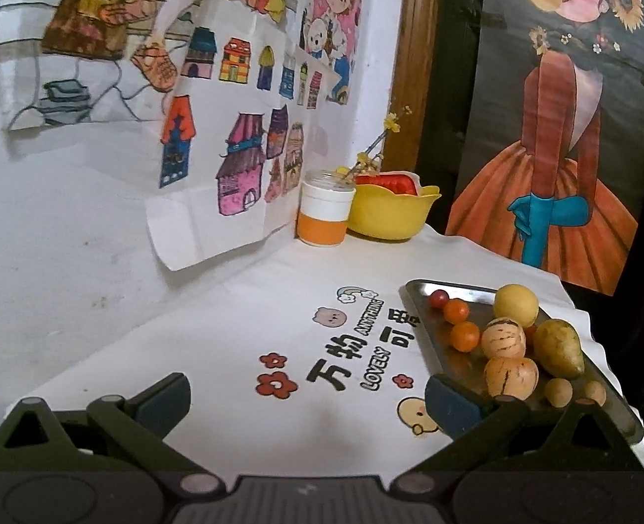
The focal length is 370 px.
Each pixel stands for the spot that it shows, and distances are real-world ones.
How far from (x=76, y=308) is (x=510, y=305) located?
43.5 cm

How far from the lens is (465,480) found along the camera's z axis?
55 millimetres

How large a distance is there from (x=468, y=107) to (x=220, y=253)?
812 mm

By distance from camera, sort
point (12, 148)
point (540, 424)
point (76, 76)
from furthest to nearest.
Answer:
point (76, 76) → point (12, 148) → point (540, 424)

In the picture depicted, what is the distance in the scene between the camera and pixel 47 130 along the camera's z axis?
0.172m

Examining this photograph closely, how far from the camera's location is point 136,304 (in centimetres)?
29.3

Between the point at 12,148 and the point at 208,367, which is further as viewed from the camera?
the point at 208,367

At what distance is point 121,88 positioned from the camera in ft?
0.711

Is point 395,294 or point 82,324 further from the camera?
point 395,294

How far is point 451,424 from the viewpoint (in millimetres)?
113

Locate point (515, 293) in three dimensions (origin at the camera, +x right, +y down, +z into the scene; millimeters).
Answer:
(229, 34, 393)

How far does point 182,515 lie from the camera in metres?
0.046

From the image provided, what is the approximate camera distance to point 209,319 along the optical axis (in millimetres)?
328

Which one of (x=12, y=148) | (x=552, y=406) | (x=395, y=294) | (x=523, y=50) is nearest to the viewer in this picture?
(x=12, y=148)

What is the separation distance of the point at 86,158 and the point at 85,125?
0.024 m

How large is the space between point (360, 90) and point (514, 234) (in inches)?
22.55

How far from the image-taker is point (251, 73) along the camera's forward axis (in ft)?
1.127

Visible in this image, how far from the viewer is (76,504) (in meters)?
0.041

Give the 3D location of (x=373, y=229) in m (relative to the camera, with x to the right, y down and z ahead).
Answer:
(0.088, -0.055, 0.631)

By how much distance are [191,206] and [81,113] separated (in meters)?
0.151

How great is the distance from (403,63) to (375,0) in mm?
167

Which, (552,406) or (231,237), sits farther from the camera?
(231,237)

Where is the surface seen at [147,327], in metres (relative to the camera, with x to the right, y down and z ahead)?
(-0.152, 0.056, 0.294)
